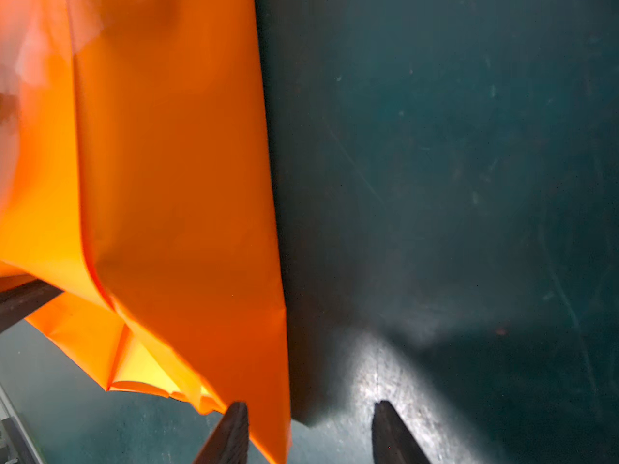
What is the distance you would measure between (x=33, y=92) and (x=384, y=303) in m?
0.129

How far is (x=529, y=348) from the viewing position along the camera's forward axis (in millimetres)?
91

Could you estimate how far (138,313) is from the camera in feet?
0.288

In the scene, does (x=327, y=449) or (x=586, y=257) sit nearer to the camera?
(x=586, y=257)

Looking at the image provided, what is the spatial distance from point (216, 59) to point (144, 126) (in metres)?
0.041

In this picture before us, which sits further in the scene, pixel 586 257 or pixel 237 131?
pixel 237 131

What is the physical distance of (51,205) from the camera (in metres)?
0.092

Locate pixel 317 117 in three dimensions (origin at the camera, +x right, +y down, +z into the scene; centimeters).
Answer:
(0.4, -4.4, 13.3)

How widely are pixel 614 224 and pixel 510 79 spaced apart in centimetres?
4.5

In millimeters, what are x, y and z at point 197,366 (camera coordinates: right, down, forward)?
(-34, 38, 97)

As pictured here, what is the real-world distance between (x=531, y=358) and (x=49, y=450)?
17.36 inches

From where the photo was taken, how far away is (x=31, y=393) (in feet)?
1.191

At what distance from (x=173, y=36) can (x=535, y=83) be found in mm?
110

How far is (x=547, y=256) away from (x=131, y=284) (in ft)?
0.370

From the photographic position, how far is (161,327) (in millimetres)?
92

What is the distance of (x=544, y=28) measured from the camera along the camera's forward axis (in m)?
0.089

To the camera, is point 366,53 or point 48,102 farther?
point 366,53

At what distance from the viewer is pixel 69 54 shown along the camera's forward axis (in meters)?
0.086

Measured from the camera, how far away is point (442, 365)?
104 millimetres

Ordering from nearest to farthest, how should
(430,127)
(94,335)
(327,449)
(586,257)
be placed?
(586,257), (430,127), (327,449), (94,335)

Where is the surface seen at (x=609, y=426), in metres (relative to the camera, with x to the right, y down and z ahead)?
(0.075, 0.045, 0.081)

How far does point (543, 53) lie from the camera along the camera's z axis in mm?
89

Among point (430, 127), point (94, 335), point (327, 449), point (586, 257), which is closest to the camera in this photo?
point (586, 257)
